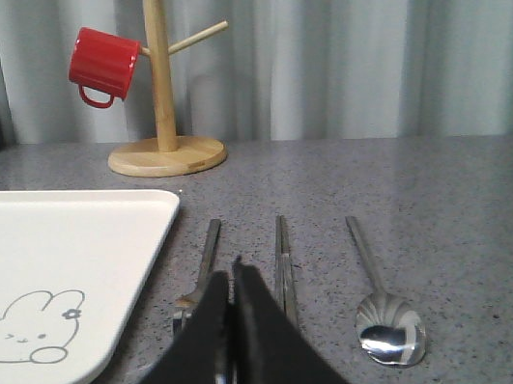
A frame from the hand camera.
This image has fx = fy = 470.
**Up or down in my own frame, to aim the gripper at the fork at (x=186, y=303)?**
Move down.

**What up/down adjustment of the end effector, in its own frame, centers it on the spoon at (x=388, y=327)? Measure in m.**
You'd move 0.104m down.

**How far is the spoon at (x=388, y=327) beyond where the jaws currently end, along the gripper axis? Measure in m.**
0.124m from the fingertips.

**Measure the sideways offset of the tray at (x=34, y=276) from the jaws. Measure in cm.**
Approximately 14.4cm left.

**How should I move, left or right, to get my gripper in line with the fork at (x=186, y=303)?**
My answer: left.

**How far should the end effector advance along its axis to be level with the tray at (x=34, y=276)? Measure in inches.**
The tray at (x=34, y=276): 7.9in.

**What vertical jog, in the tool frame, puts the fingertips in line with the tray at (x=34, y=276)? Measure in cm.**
Shift 12.1cm down.

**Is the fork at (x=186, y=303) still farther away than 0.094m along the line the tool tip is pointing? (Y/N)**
Y.

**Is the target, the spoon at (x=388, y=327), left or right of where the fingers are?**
From what I can see, right.

